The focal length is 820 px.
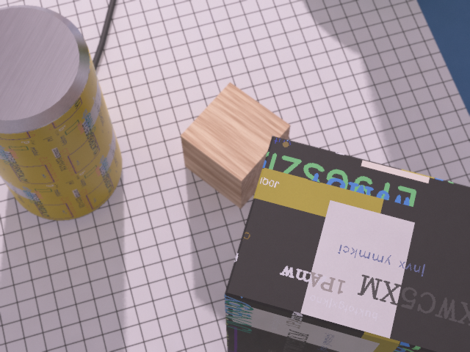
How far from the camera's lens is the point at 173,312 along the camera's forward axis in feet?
1.45

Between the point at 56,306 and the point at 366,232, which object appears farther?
the point at 56,306

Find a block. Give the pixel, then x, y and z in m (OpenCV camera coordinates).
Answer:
(231, 143), at (-0.002, -0.017, 0.436)

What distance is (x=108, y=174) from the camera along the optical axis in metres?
0.44

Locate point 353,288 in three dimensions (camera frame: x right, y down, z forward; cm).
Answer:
(4.2, 4.0, 28.8)

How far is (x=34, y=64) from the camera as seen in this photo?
363 mm

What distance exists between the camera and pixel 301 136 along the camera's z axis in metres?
0.48

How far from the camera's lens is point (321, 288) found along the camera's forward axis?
288mm

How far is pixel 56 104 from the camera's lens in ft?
1.17

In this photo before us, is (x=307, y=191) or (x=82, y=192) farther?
(x=82, y=192)

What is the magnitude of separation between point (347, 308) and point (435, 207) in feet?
0.17

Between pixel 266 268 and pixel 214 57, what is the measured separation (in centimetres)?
24.0

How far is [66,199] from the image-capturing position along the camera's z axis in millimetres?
432

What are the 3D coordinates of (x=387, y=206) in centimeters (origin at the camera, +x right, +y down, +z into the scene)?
(5.6, 1.1, 30.0)

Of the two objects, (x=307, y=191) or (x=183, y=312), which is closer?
(x=307, y=191)

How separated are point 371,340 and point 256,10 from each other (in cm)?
28.4

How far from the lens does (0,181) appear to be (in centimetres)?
47.3

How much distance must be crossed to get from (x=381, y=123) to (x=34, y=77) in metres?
0.22
